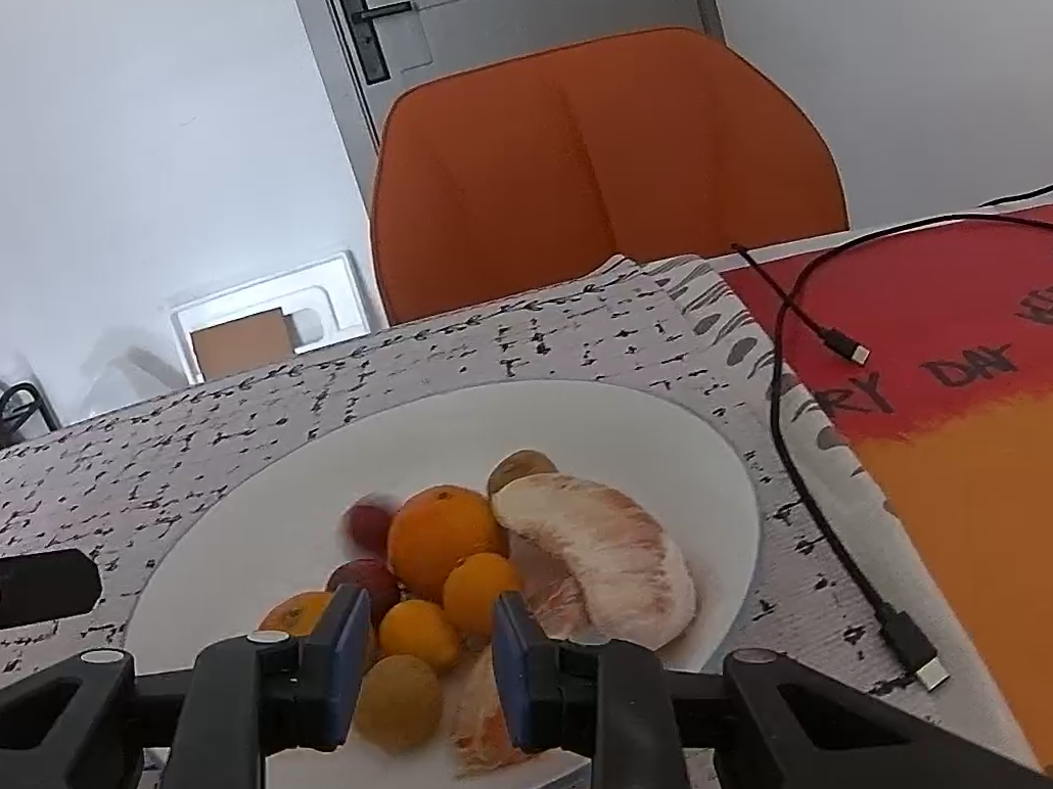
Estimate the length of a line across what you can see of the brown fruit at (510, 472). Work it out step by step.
True size ≈ 2.4 cm
Endpoints: (488, 481), (547, 458)
Apparent size = sqrt((547 - 488)^2 + (481 - 458)^2) = 63 px
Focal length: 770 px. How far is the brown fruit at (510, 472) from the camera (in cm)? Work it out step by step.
Distance = focal length * true size / apparent size = 770 * 2.4 / 63 = 29.3 cm
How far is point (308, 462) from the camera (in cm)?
31.4
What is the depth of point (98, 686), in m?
0.080
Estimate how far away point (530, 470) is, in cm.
26.9
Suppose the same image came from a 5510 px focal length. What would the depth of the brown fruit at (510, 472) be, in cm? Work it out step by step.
Distance = focal length * true size / apparent size = 5510 * 2.4 / 63 = 209.9 cm
